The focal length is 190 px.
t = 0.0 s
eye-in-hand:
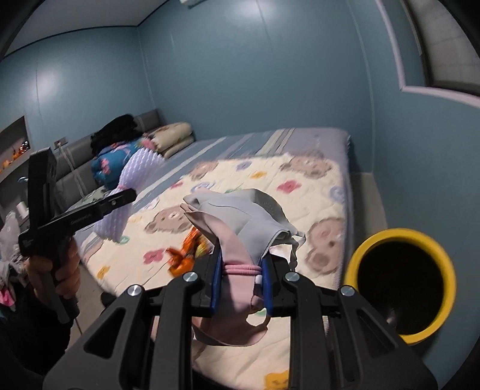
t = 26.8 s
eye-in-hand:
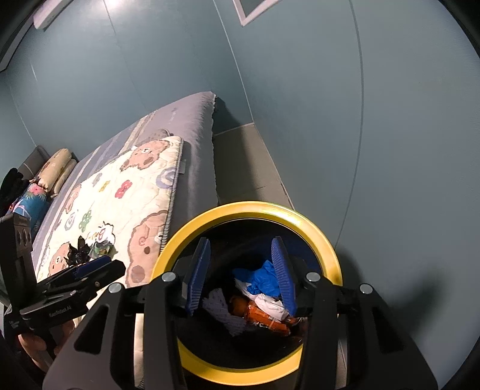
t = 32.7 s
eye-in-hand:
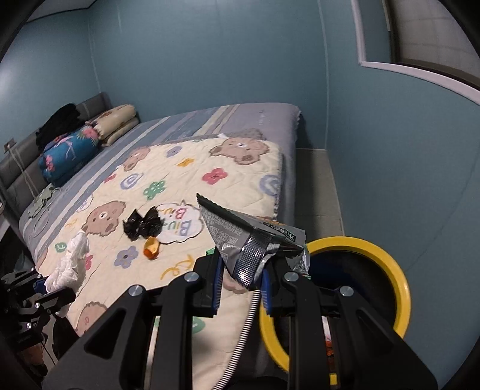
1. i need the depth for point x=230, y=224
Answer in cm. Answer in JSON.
{"result_cm": 10.5}
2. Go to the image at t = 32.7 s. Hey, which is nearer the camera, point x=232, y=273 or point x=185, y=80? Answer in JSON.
{"result": "point x=232, y=273"}
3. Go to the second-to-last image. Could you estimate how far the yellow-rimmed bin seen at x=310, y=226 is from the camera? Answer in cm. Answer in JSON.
{"result_cm": 23.9}
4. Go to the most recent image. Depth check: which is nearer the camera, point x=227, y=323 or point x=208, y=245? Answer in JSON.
{"result": "point x=227, y=323"}
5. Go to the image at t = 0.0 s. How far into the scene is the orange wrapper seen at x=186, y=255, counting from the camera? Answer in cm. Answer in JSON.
{"result_cm": 45.5}
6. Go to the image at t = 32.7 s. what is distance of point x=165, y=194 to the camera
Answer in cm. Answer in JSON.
{"result_cm": 57.8}
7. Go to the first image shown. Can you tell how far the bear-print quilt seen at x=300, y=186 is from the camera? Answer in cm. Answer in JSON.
{"result_cm": 64.1}
